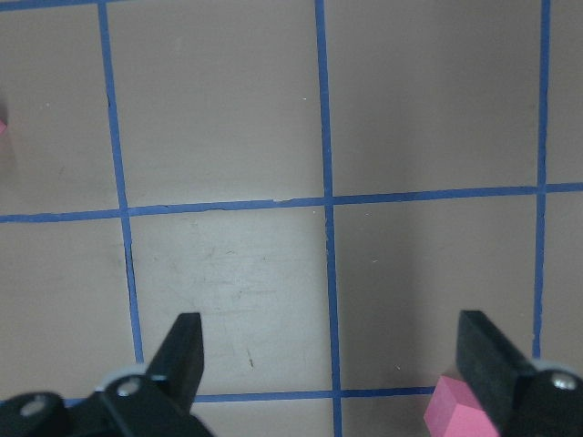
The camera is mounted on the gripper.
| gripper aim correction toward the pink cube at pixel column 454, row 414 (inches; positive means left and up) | (-6, -9) |
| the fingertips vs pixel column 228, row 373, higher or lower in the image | higher |
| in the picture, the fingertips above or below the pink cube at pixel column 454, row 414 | above |
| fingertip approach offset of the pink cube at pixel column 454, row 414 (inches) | 10 |
